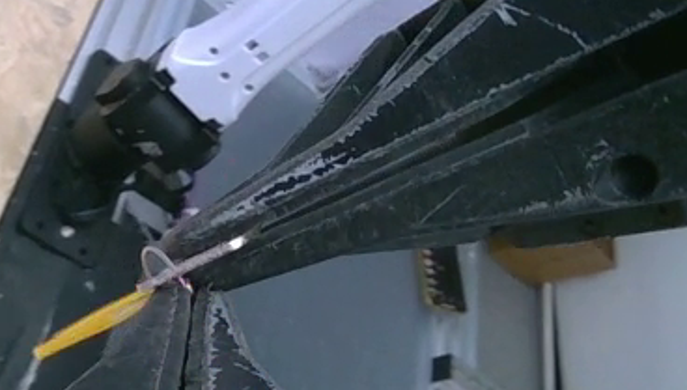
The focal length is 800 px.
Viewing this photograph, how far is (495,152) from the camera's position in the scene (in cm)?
13.4

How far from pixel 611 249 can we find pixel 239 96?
259.2 centimetres

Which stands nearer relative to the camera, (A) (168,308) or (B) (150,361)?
(B) (150,361)

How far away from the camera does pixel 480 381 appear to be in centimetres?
94.5

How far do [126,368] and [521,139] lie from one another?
0.072 m

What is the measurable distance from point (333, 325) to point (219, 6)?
1.181 ft

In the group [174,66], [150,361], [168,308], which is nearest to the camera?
[150,361]

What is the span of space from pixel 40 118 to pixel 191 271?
539mm

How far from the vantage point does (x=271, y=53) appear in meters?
0.525

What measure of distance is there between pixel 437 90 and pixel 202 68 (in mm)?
426

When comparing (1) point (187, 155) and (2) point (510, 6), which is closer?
(2) point (510, 6)

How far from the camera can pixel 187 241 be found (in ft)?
0.472

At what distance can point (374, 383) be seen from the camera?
832mm

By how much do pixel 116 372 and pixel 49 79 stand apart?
607 millimetres

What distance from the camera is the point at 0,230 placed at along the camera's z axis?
56.2 centimetres

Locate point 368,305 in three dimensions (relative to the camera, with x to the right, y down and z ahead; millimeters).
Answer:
(23, 116, 869)

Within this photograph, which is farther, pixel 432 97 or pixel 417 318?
pixel 417 318

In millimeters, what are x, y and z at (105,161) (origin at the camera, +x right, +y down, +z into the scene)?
(-188, -26, 612)

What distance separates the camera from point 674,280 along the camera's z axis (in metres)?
2.801

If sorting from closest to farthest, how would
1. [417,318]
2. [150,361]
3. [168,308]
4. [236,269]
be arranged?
[150,361] < [168,308] < [236,269] < [417,318]

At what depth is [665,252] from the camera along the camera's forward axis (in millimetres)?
2871

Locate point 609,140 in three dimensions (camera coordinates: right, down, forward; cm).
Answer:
(4.1, -0.9, 13.1)

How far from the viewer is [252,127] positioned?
82.4 centimetres
